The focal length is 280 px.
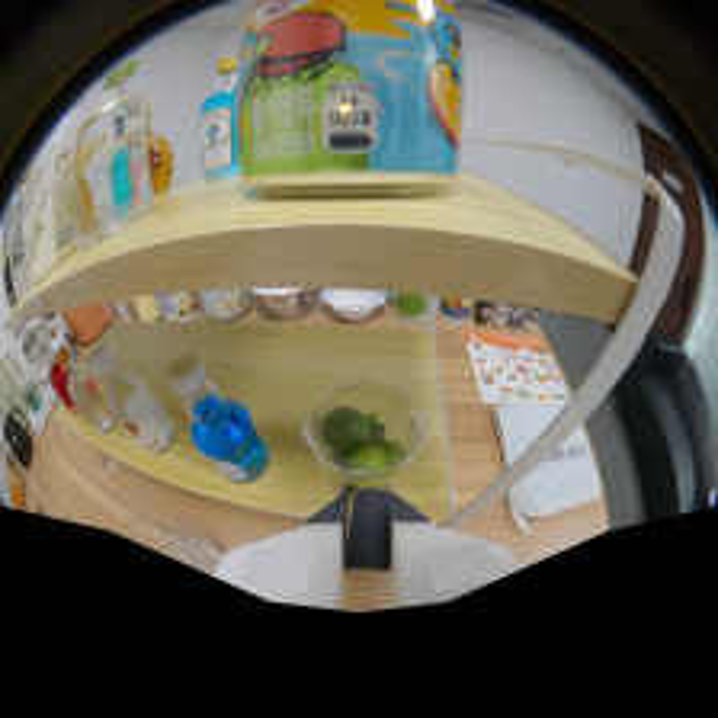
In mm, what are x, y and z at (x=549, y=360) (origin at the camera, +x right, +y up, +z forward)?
(400, 1, 490)

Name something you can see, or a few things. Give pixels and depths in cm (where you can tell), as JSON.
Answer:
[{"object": "two-tier wooden shelf", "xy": [370, 258], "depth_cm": 3.9}, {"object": "large colourful carton", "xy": [344, 88]}, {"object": "clear glass bowl", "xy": [367, 431]}, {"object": "printed sheet", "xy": [514, 367], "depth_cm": 47.5}]

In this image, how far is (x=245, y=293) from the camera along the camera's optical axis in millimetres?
545

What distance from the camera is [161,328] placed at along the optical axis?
0.980 feet

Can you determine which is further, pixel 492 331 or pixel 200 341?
pixel 492 331

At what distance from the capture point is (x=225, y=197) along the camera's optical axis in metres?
0.061

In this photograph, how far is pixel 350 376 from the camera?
0.243 m

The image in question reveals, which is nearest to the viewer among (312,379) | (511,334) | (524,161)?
(312,379)

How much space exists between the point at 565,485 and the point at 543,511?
0.060m

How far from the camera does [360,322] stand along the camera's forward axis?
56.3cm

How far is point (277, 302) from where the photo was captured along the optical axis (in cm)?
50.4

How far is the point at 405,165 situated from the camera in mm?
41

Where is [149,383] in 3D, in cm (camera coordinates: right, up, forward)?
(-22.0, -2.3, 23.2)

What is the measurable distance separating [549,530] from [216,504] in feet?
1.462

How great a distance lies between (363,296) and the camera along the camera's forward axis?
58.3cm

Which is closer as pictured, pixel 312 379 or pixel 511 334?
pixel 312 379

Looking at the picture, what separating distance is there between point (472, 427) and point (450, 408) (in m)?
0.047

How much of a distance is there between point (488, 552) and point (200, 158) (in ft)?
6.982
